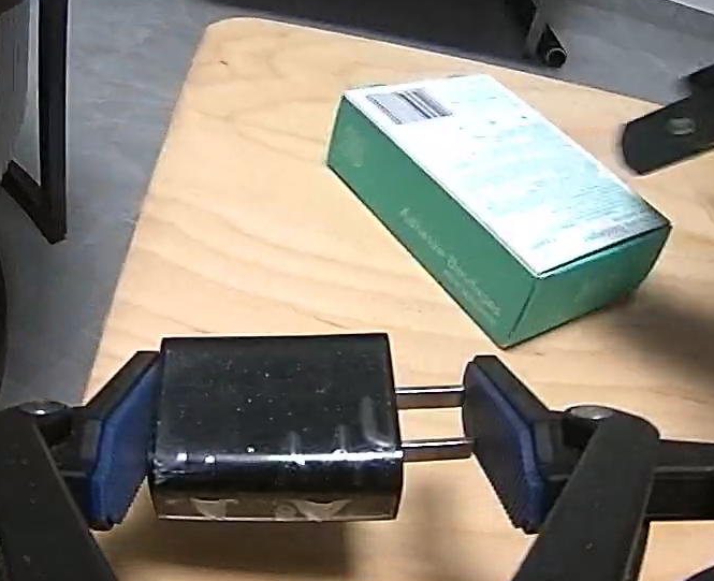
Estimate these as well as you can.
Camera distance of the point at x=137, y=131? The depth is 36.5 in.
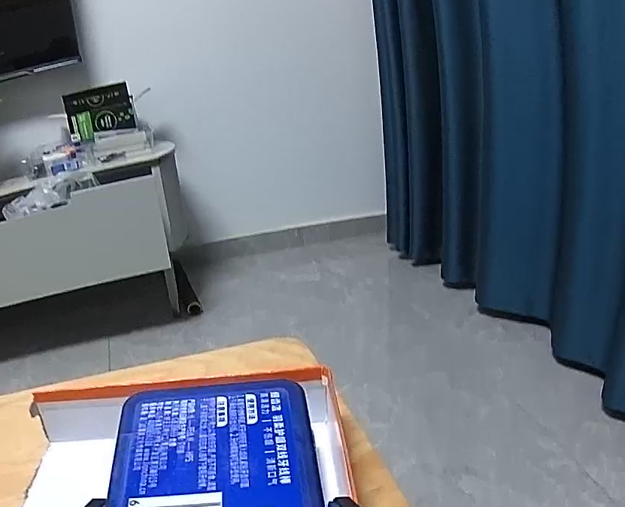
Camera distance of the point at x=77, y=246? The depth is 47.9 in.
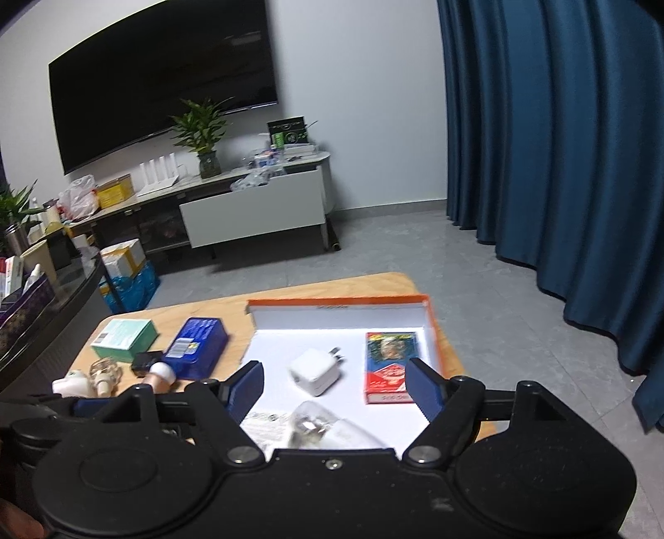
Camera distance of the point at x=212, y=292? The depth is 50.0 in.
